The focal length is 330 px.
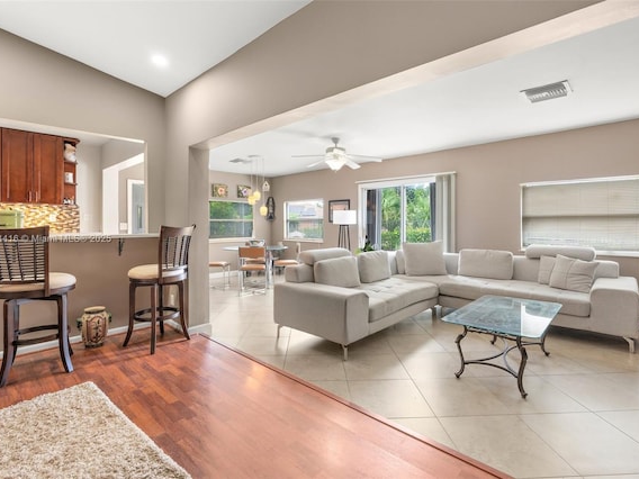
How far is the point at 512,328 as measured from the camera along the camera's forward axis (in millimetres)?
2403

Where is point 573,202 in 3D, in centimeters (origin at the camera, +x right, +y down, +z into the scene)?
(352, -51, 443)

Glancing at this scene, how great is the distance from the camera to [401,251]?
16.8ft

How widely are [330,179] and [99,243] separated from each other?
4.97 metres

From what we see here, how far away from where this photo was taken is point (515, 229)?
4882 mm

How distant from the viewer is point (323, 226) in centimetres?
775

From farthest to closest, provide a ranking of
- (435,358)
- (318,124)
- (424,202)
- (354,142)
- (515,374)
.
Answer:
(424,202) → (354,142) → (318,124) → (435,358) → (515,374)

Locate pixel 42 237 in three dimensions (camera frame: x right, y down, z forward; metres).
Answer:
(-2.00, -0.01, 2.41)

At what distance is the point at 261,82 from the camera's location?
8.63 feet

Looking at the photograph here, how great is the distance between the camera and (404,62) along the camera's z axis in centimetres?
174

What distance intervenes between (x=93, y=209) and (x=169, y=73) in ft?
11.0

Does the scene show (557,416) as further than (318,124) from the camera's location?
No

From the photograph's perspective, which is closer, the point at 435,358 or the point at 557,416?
the point at 557,416

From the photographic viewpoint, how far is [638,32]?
2169 mm

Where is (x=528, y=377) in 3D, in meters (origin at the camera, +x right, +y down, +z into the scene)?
(1.68, 1.11, 2.58)

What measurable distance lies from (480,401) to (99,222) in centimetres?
595

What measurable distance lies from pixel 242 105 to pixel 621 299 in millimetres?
3984

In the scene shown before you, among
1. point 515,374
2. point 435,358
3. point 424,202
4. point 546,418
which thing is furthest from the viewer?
point 424,202

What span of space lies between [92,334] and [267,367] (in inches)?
69.1

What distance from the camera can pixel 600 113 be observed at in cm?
367

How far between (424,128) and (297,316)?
3.03 m

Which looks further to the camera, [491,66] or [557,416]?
[491,66]

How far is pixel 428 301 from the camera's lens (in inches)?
164
